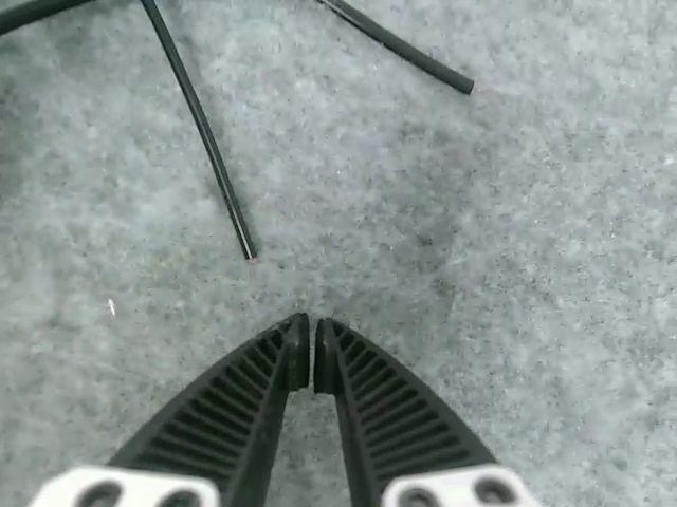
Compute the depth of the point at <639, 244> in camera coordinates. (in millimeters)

186 millimeters.

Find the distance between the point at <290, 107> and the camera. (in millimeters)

154 millimeters.

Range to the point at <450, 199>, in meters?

0.166 meters.

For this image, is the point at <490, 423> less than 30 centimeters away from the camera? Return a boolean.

True

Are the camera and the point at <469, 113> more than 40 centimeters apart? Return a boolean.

False

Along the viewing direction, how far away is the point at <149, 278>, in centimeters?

13.5 centimeters.

